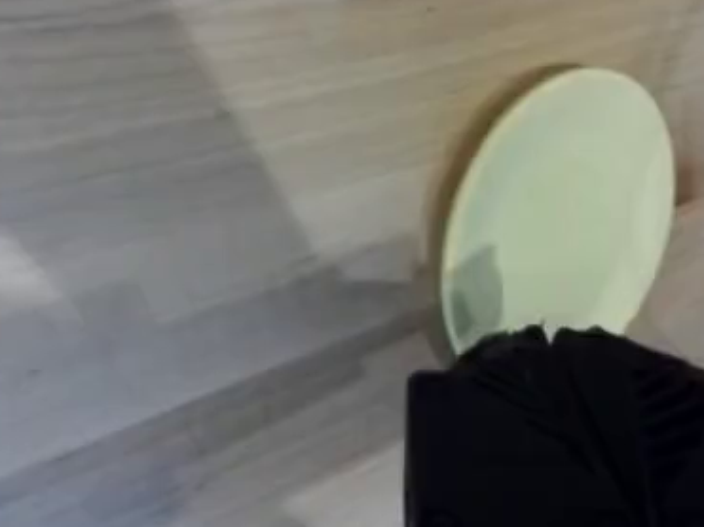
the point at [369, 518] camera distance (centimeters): 23.0
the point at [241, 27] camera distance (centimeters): 16.2
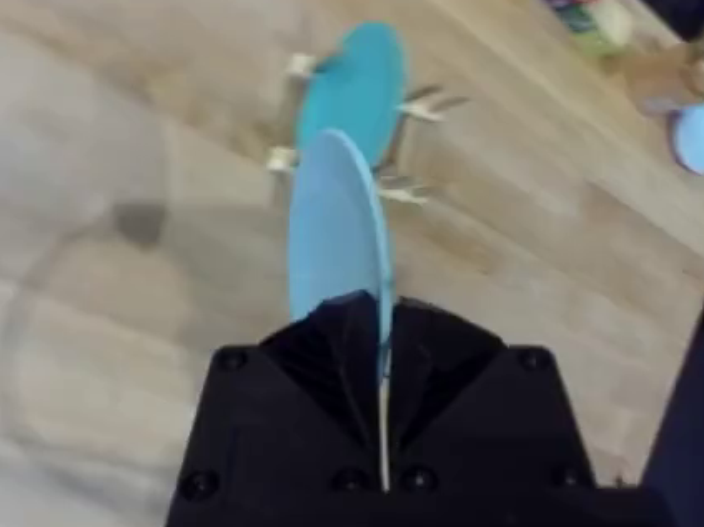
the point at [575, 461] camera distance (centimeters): 11.4
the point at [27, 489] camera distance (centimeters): 39.1
